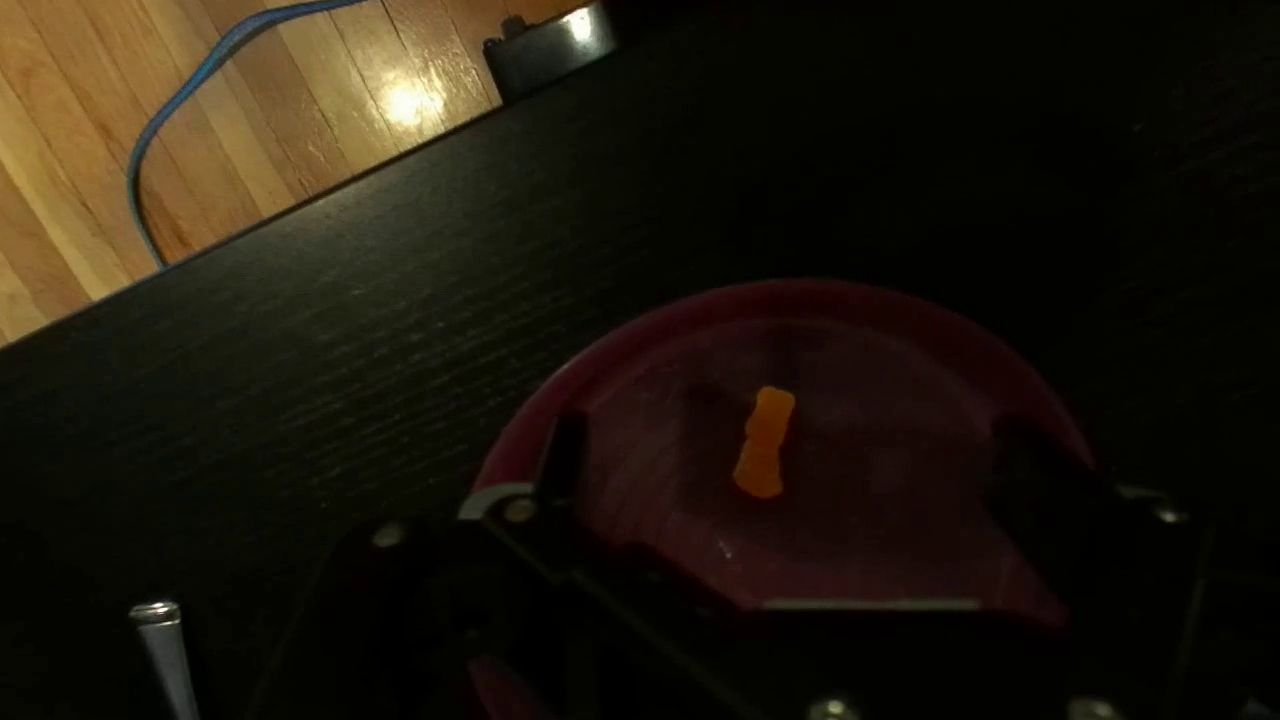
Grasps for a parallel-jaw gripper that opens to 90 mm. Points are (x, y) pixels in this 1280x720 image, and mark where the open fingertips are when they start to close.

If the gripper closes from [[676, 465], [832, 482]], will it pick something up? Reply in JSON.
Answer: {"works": true}

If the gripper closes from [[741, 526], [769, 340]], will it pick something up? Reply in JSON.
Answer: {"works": false, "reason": "blocked"}

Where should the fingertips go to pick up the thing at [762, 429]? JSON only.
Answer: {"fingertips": [[701, 431], [819, 442]]}

